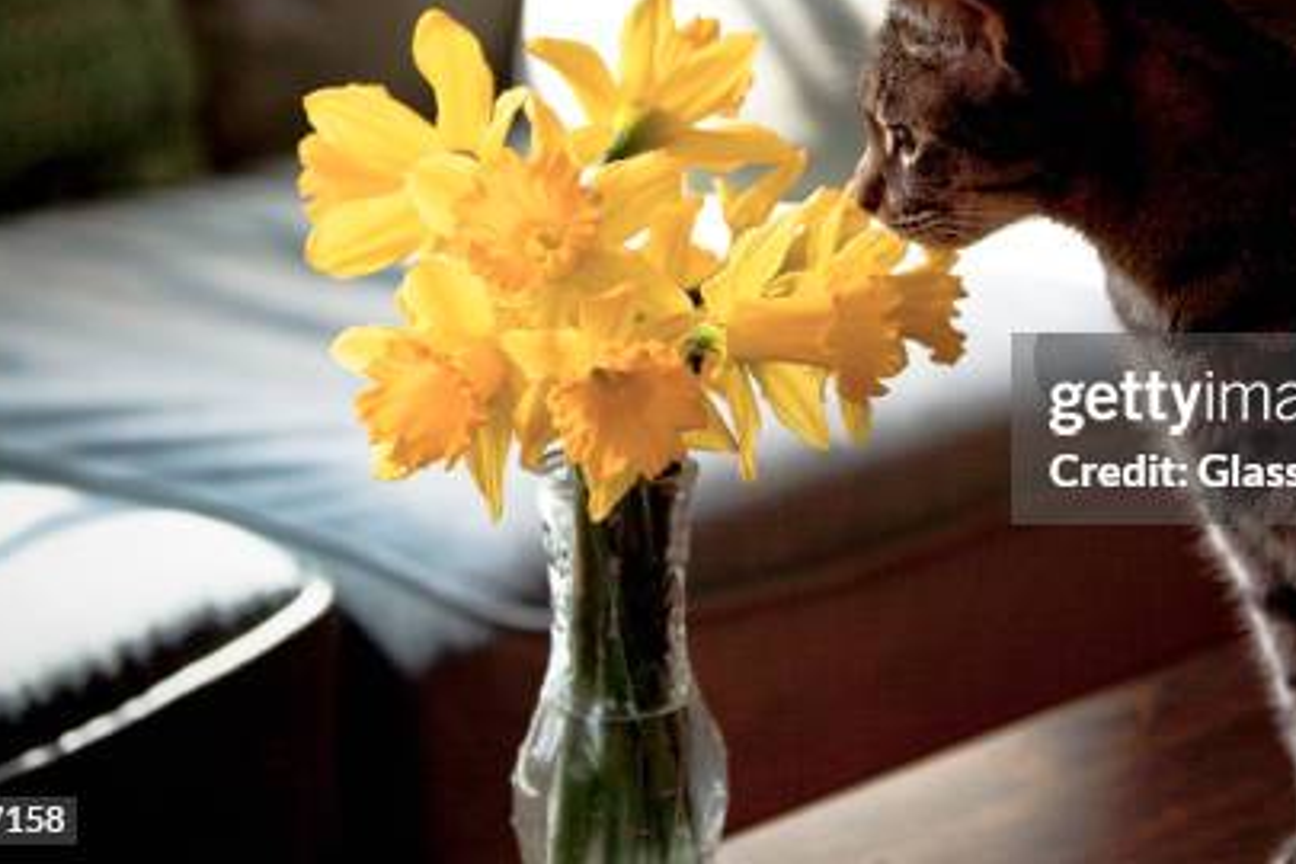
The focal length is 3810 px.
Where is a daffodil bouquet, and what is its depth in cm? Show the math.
Location: (600, 260)
Opposite edges: (305, 203), (958, 337)
Size in the image = √((958 - 305)² + (337 - 203)²) = 667 px
Actual size ≈ 19.0 cm
Depth = focal length × actual size / size in the image = 3810 × 19.0 / 667 = 108.5 cm
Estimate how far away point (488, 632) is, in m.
1.478
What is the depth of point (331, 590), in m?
1.489
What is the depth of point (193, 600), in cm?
143.6
